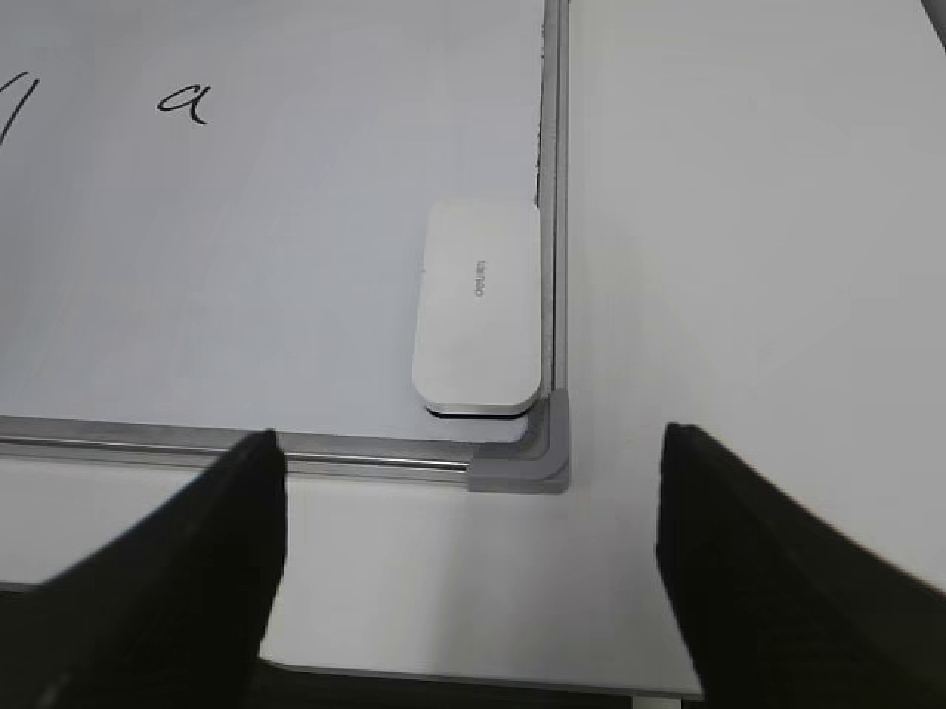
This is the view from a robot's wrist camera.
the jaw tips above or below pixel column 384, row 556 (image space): Above.
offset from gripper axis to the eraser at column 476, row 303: Right by 0.3 inches; down by 2.6 inches.
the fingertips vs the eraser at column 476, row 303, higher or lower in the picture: Lower.
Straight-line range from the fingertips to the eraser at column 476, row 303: 9.6 inches.
